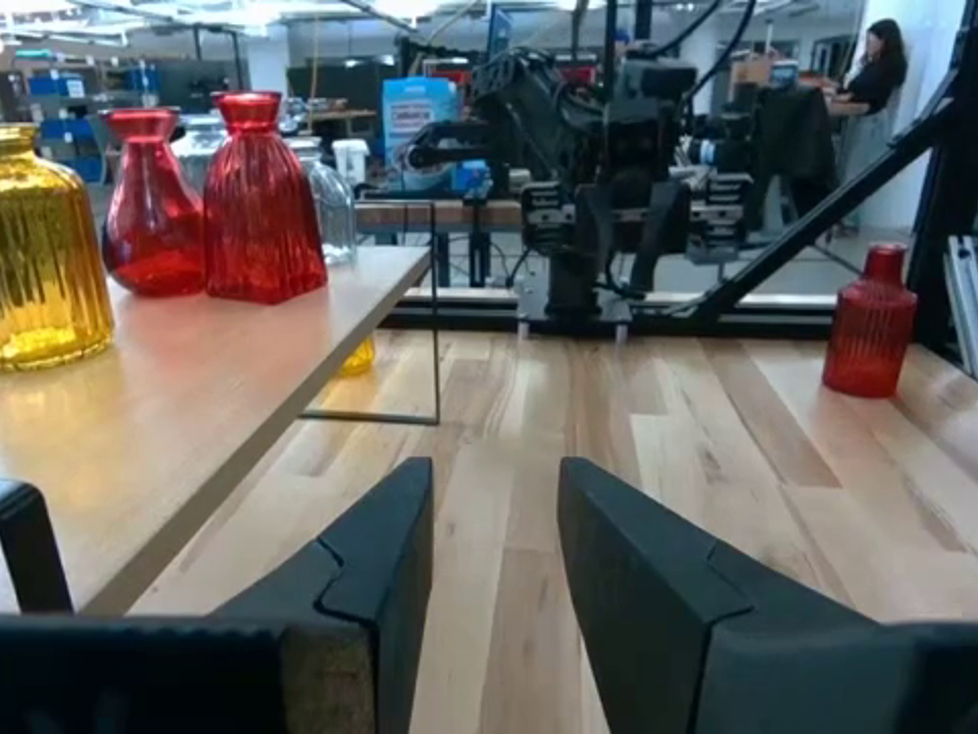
[request] which direction should the gripper slide sideways so it gets farther from the yellow vase at (x=3, y=202)? Format: JSON
[reply] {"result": "right"}
[request] To open up space between the gripper and the red vase at (x=265, y=268), which way should the gripper move sideways? Format: JSON
[reply] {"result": "right"}
[request] The red vase at (x=265, y=268) is the target. Does the yellow vase at (x=3, y=202) need to go farther from the camera or closer to it to reach it? Answer with one word. Format: JSON
[reply] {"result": "farther"}
[request] As seen in this image, should the gripper go down or up to get clear of the yellow vase at (x=3, y=202)? Format: JSON
[reply] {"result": "down"}
